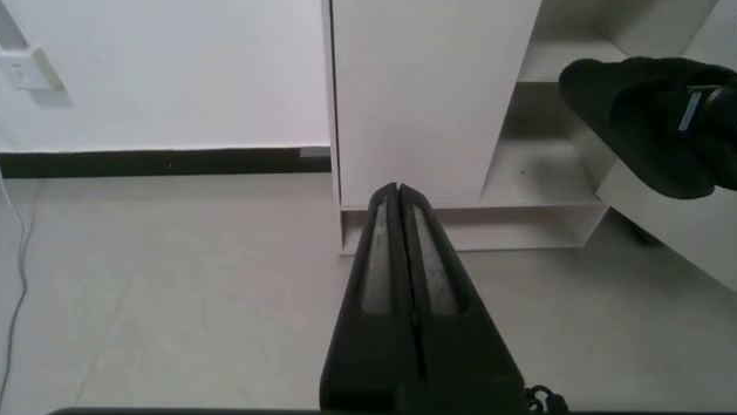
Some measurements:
Query: How far back from the surface at (561, 66) is the surface at (26, 87) along the optical axis?
Result: 85 millimeters
Query: How far away from the viewer does the black slippers @ (637, 109) sit?
Result: 330 millimeters
Query: Depth reading at the surface at (101, 344)?
Result: 538 millimeters
Query: Distance from camera: which is greater, the surface at (192, 304) or the surface at (327, 61)?
Result: the surface at (192, 304)
Query: How far is the surface at (327, 61) to the black slippers @ (637, 109)?
Result: 298 millimeters
